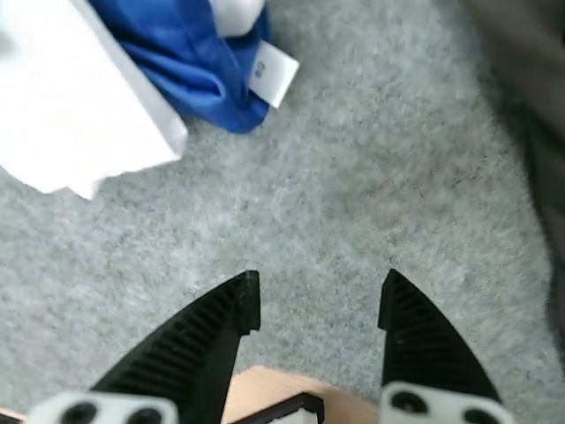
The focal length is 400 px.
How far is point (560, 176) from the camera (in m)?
0.150
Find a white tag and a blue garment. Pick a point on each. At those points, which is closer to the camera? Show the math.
White tag: pixel (274, 71), depth ≈ 11.4 cm
Blue garment: pixel (200, 70), depth ≈ 9.4 cm
Comparison: 9.4 < 11.4
Answer: blue garment
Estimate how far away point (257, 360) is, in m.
0.199
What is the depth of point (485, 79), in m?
0.142
